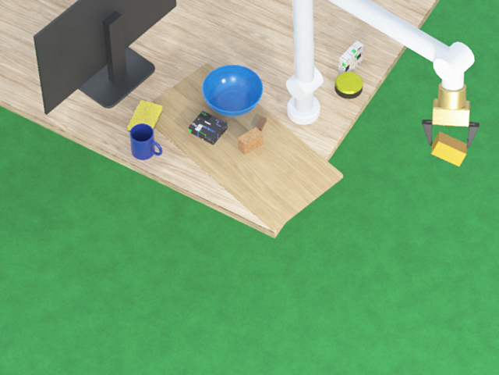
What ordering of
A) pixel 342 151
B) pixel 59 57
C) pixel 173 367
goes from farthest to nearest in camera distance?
pixel 342 151, pixel 173 367, pixel 59 57

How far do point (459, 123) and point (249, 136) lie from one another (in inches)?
27.59

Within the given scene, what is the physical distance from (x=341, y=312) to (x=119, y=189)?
35.63 inches

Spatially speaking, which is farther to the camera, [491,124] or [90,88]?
[491,124]

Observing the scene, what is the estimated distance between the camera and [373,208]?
19.933ft

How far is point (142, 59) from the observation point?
213.77 inches

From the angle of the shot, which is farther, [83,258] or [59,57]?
[83,258]

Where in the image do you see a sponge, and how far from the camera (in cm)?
(146, 114), 528.2 cm

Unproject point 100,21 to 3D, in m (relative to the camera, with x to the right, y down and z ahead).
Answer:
(-0.436, -0.484, 5.155)

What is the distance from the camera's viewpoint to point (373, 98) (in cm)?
635.6

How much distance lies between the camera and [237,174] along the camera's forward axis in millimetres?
5186

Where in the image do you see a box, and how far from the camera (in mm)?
[207, 127], 5250 mm

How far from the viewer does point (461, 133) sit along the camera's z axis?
6.264m

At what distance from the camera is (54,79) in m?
5.136

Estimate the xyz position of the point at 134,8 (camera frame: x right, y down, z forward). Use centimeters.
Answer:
(-34.3, -53.4, 526.7)

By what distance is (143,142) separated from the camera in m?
5.149

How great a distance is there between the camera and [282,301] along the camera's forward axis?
19.211 feet

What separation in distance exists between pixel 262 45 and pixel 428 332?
110.8 centimetres

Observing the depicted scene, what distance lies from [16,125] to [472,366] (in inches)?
72.16
